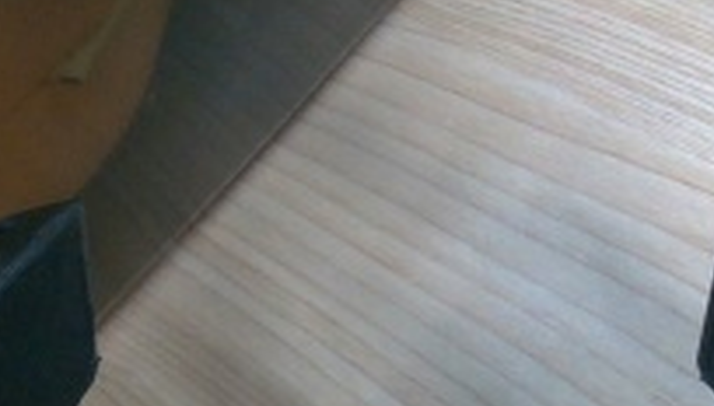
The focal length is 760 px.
Q: Checking: how far is the spot at pixel (309, 225) from my camera right now?
(1) 0.276 m
(2) 0.487 m
(3) 0.157 m
A: (3)
Q: Range to the spot at pixel (453, 243)?
(1) 0.095 m
(2) 0.243 m
(3) 0.152 m
A: (3)
Q: So how far away from us is the spot at pixel (407, 183) in this picture?
(1) 0.160 m
(2) 0.097 m
(3) 0.059 m
(4) 0.035 m
A: (1)
